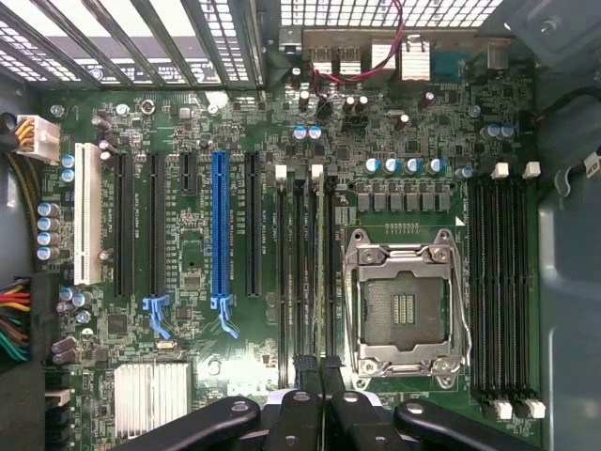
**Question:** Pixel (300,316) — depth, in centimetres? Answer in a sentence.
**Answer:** That's 23.5 cm.

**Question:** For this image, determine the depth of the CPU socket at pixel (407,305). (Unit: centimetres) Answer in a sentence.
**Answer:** The camera is 23.7 cm from the CPU socket at pixel (407,305).

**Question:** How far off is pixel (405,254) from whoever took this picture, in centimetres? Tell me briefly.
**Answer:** Around 23.6 cm.

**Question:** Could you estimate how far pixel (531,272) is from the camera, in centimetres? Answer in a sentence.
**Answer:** It's roughly 24.1 cm from the lens.

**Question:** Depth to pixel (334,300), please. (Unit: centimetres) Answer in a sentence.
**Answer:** Its depth is about 23.7 cm.

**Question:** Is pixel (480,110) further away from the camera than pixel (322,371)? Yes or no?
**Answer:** yes

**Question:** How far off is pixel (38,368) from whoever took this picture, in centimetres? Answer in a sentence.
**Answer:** I'd estimate 20.7 cm.

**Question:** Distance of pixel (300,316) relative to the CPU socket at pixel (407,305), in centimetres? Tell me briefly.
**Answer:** Roughly 6.9 cm.

